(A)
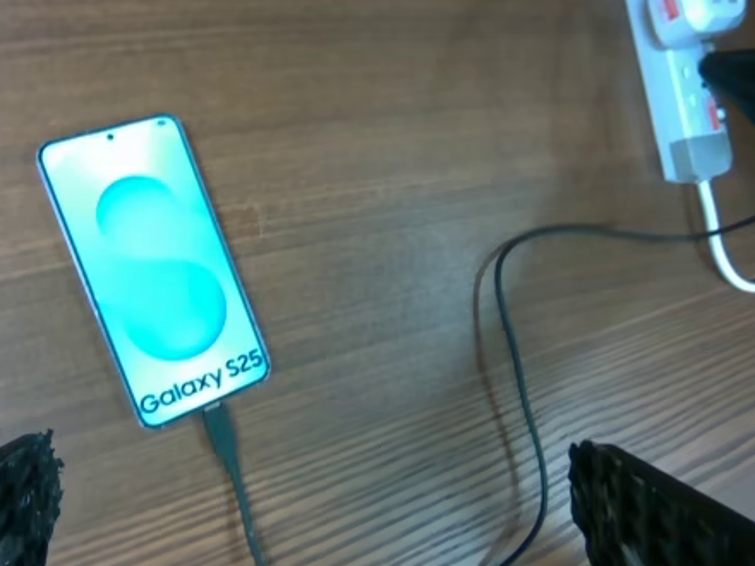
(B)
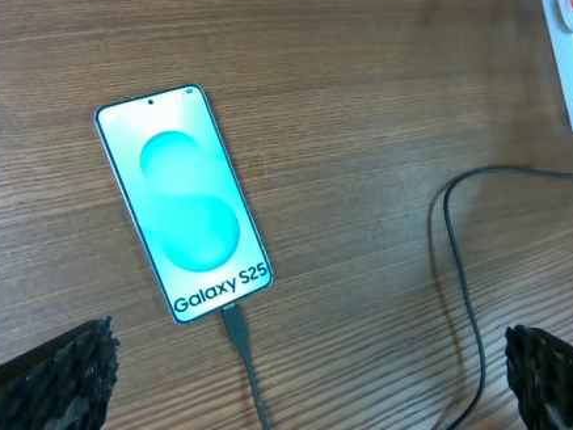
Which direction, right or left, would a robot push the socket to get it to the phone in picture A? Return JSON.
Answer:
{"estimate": "left"}
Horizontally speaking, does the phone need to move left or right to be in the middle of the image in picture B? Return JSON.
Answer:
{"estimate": "right"}
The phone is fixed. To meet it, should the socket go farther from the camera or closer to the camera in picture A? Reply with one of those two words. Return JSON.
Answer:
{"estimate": "closer"}
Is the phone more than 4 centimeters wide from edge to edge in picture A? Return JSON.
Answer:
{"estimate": true}
